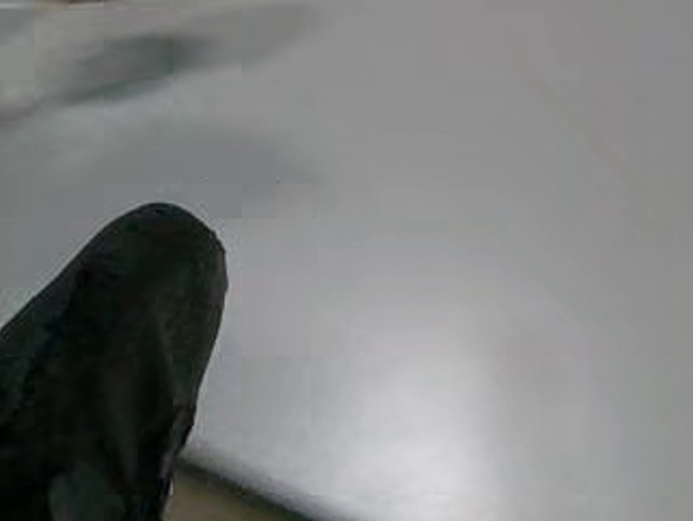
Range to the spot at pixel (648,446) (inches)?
Approximately 7.9 in.

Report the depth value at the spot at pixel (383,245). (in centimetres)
Approximately 25.4 cm.

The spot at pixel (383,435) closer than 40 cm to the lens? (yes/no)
Yes.

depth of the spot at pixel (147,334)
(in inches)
Approximately 3.2 in.

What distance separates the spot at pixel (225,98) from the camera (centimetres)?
Approximately 30.4 cm.

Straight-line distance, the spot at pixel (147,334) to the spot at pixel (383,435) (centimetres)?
Approximately 13.4 cm.

